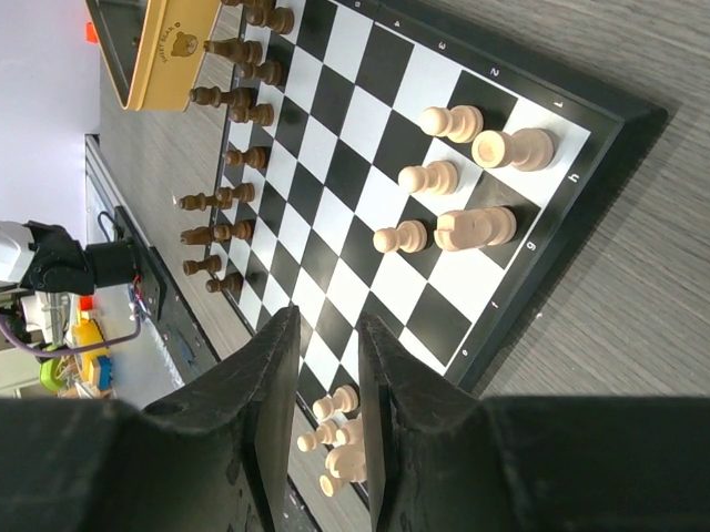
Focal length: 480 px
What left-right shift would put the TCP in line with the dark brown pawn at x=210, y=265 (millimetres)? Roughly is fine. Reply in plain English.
Centering the tool tip on the dark brown pawn at x=210, y=265 calls for a sideways translation of 111 mm left.
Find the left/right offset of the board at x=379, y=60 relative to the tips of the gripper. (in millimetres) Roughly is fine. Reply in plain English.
Taken left-right from the claw, the board at x=379, y=60 is located 25 mm right.
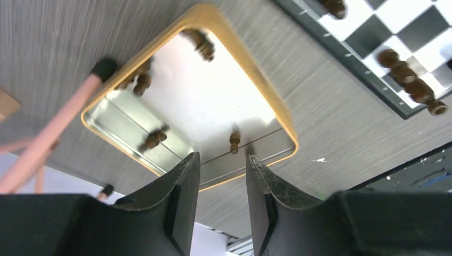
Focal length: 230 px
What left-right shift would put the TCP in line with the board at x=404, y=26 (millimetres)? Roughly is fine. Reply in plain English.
Centering the tool tip on the board at x=404, y=26 calls for a sideways translation of 161 mm right.
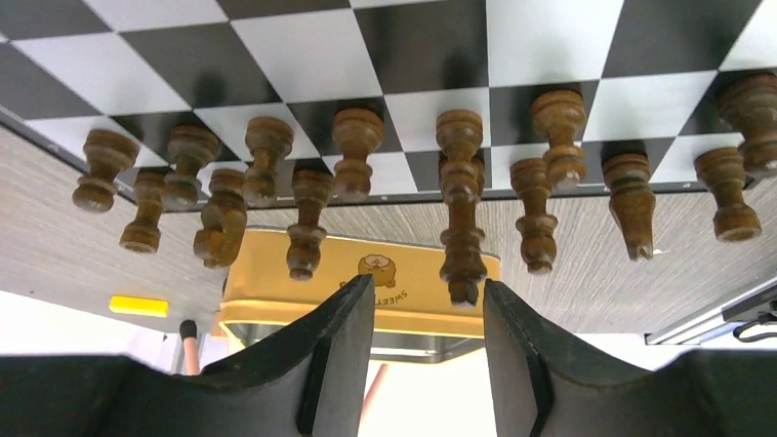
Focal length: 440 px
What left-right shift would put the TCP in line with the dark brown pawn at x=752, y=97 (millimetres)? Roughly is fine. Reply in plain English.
Centering the tool tip on the dark brown pawn at x=752, y=97 calls for a sideways translation of 91 mm right.
